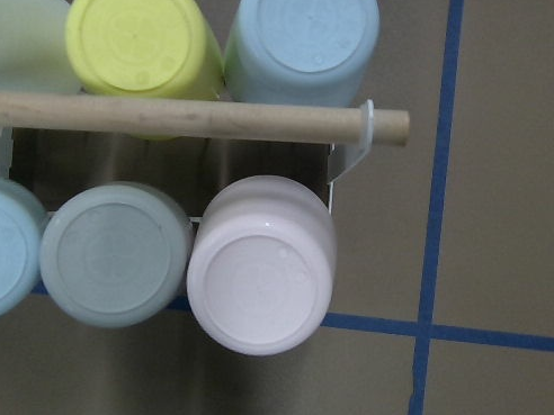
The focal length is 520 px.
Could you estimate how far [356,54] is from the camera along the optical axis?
20.9 cm

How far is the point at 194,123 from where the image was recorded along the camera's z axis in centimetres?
19.3

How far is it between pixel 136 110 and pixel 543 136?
295 mm

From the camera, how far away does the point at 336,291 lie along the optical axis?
1.190 feet

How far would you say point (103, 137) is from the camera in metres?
0.364

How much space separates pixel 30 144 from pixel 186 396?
20.7cm

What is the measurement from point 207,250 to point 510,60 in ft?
0.925

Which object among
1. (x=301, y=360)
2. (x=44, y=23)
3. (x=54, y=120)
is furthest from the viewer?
(x=301, y=360)

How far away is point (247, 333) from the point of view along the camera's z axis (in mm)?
204

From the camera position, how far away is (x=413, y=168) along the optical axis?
0.366 meters

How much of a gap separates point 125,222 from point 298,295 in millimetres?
74

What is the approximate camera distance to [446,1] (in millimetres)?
370

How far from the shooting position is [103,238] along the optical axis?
204 mm

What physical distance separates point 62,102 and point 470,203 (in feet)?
0.910

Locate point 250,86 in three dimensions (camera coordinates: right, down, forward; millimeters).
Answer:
(-12, -55, 233)

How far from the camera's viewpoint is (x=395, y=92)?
0.367 meters

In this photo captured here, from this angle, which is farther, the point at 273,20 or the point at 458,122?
the point at 458,122

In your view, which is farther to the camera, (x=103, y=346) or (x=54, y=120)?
(x=103, y=346)

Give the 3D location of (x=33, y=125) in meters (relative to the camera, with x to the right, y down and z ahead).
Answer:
(-0.092, -0.031, 0.195)

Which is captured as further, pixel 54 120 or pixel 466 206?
pixel 466 206

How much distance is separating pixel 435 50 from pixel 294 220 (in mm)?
224

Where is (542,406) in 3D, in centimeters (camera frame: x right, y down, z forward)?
(18.1, 13.6, 35.9)

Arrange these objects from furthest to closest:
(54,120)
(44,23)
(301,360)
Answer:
1. (301,360)
2. (44,23)
3. (54,120)
